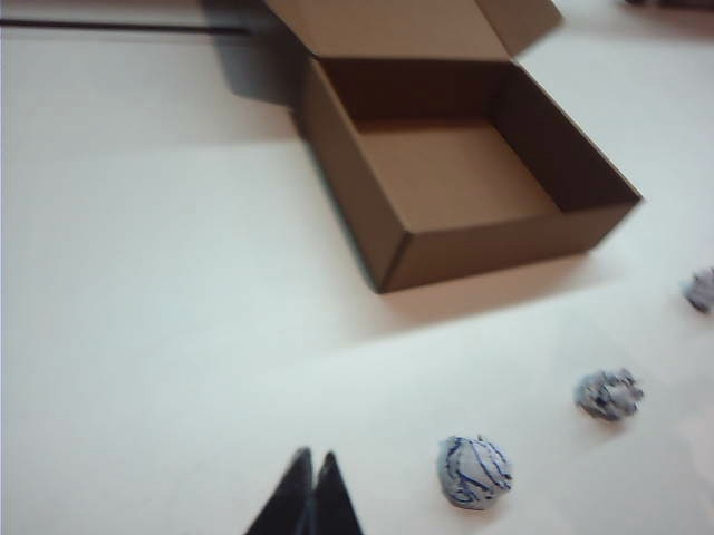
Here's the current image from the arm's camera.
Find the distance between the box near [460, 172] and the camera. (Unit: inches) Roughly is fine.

18 inches.

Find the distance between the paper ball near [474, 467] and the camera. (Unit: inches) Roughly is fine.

10 inches.

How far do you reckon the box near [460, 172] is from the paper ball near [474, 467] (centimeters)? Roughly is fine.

27 centimeters.

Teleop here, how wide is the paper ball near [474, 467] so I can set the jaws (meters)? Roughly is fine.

0.04 meters.

